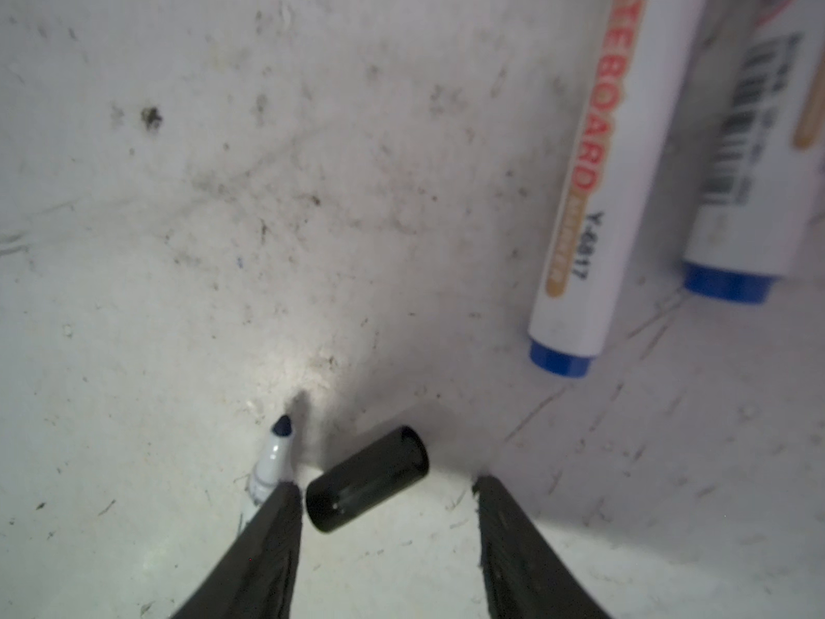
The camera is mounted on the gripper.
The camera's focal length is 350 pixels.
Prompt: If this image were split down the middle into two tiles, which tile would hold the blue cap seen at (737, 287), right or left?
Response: right

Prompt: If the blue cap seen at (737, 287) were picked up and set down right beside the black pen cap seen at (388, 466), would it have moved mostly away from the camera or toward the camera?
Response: away from the camera

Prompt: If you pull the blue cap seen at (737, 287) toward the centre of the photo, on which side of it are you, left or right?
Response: left

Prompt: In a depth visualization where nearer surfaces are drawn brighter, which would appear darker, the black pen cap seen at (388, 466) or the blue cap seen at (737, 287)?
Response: the black pen cap

